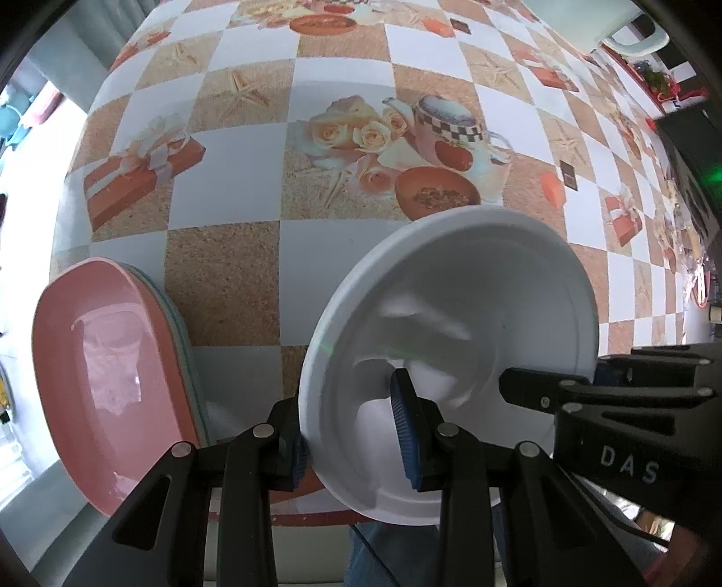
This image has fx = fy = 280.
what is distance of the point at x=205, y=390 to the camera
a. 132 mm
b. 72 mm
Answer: a
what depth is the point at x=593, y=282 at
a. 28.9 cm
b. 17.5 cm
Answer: b
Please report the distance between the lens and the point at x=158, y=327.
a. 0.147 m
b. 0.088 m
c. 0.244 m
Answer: b
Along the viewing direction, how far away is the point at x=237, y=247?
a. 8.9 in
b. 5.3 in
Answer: b
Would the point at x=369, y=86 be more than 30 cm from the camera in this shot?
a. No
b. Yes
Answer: a
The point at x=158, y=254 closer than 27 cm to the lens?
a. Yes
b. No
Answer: a
